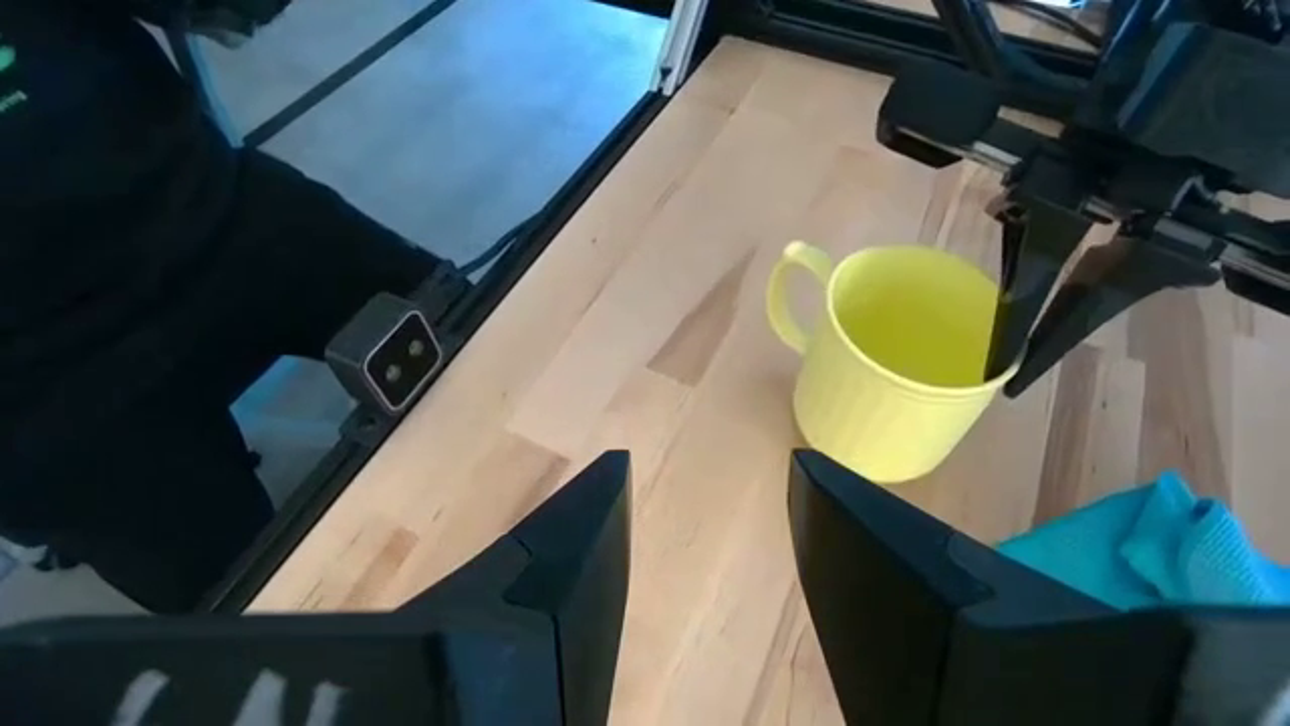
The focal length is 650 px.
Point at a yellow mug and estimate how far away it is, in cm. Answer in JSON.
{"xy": [893, 392], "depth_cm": 26.4}
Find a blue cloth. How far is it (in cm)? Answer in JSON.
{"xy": [1153, 547], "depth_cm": 28.9}
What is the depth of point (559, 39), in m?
2.216
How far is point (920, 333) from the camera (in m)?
0.313
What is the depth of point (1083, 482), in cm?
33.3
